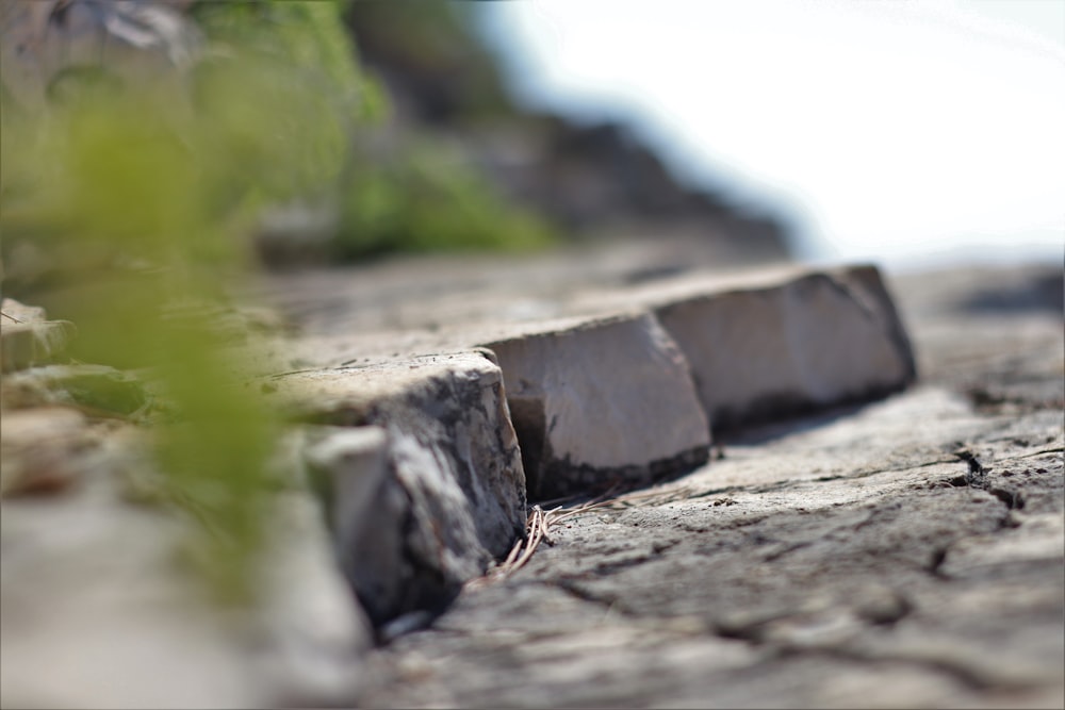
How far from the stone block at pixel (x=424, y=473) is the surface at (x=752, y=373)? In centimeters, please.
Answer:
39.5 cm.
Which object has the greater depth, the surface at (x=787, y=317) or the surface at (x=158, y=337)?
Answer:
The surface at (x=787, y=317).
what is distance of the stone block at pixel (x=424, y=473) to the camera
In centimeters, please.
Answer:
78.9 cm.
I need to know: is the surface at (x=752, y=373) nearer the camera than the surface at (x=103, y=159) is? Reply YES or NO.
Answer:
NO.
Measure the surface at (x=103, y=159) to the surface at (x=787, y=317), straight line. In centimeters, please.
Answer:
60.5 cm.
